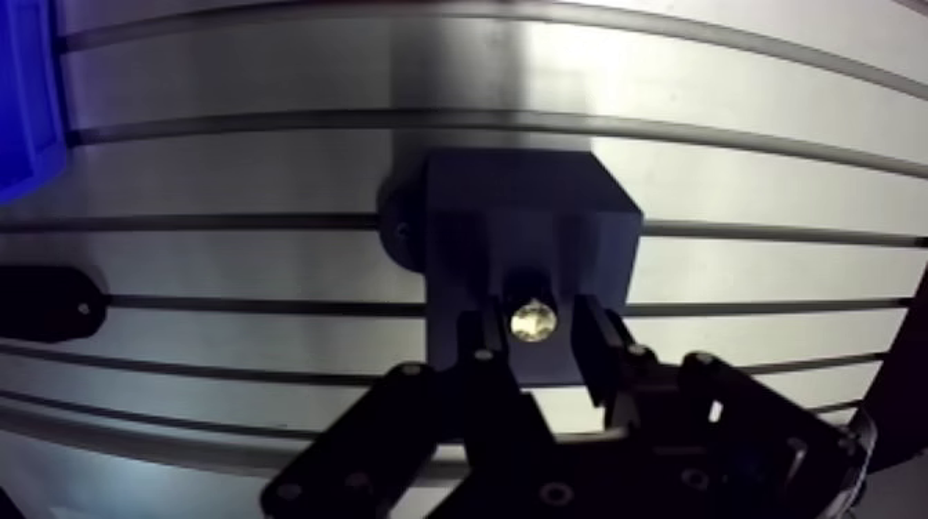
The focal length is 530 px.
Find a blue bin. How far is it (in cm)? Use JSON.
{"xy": [33, 151], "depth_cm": 18.8}
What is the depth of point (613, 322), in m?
0.162
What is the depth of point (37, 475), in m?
0.345
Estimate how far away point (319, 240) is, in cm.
25.4
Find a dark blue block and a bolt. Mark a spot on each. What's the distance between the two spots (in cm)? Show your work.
Dark blue block: at (533, 213), depth: about 17.1 cm
Bolt: at (533, 322), depth: about 17.9 cm
Difference in the image plane: about 3.6 cm
Depth difference = 17.9 - 17.1 = 0.8 cm
Distance = sqrt(difference in the image plane^2 + depth difference^2) = sqrt(3.6^2 + 0.8^2) = 3.7 cm
